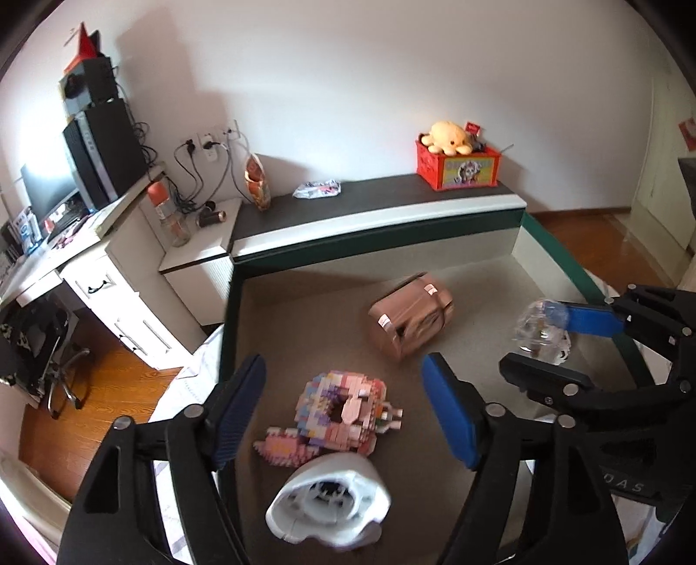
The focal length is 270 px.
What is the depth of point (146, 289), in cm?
72.2
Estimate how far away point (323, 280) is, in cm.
22.6
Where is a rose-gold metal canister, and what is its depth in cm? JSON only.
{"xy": [411, 321], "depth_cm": 16.5}
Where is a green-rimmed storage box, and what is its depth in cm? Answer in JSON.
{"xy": [228, 330], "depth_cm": 16.5}
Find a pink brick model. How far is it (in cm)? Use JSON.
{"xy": [343, 417], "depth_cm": 13.9}
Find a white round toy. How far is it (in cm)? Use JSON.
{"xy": [330, 504], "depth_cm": 10.0}
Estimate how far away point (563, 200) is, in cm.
132.3
